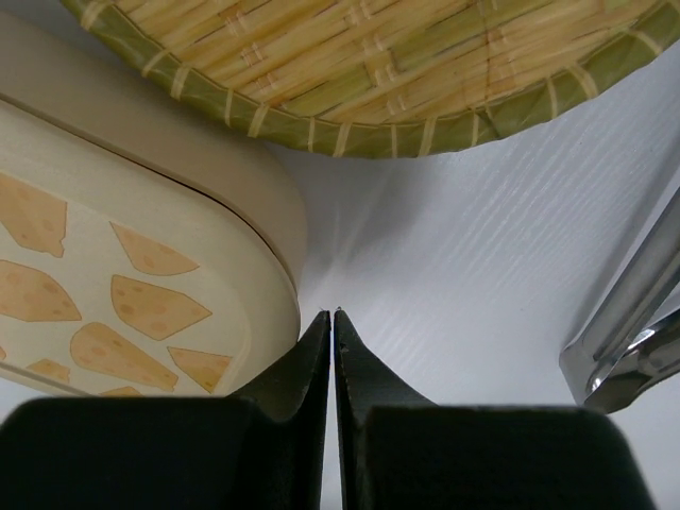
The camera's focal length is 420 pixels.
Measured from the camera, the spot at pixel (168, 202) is 9.2 cm away.
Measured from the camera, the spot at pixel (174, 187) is 9.2 cm away.
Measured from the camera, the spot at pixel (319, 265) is 16.3 cm away.
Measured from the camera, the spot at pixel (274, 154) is 13.5 cm away.
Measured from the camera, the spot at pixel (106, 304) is 11.1 cm away.
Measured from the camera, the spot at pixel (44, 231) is 9.8 cm away.
